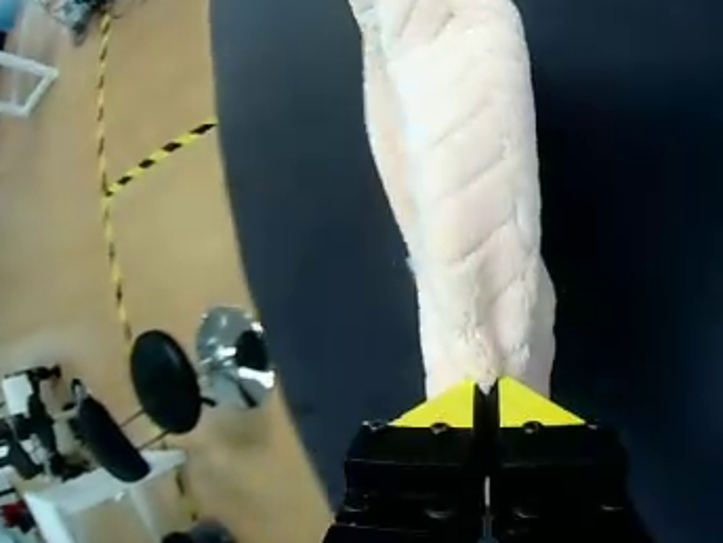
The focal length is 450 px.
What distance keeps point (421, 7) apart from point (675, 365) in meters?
0.380

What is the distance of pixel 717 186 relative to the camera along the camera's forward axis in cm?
30.1

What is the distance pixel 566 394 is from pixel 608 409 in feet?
0.146

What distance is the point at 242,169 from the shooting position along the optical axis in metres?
0.506

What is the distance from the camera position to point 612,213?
1.137 ft

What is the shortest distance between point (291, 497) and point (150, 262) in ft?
3.192

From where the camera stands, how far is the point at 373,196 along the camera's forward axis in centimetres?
43.9

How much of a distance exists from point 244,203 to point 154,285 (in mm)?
1282

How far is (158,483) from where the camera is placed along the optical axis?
1697 millimetres

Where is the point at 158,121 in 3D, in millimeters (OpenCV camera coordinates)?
(-829, -538, 1558)

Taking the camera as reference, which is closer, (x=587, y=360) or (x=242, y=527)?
(x=587, y=360)

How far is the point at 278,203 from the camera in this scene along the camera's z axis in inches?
19.13

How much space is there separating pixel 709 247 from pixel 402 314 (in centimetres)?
30.0

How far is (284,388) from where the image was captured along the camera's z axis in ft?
1.643

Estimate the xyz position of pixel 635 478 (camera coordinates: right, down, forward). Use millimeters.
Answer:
(252, 220, 348)

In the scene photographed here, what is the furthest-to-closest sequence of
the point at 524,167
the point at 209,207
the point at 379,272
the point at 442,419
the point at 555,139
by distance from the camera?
the point at 209,207
the point at 379,272
the point at 555,139
the point at 524,167
the point at 442,419

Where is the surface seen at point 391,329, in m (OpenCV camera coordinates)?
(0.029, 0.057, 0.440)

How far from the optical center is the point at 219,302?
1.440 m

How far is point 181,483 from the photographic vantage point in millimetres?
1624

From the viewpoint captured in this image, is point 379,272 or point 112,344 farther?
point 112,344

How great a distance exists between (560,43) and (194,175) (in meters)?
1.369

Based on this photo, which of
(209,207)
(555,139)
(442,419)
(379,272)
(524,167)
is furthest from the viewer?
(209,207)
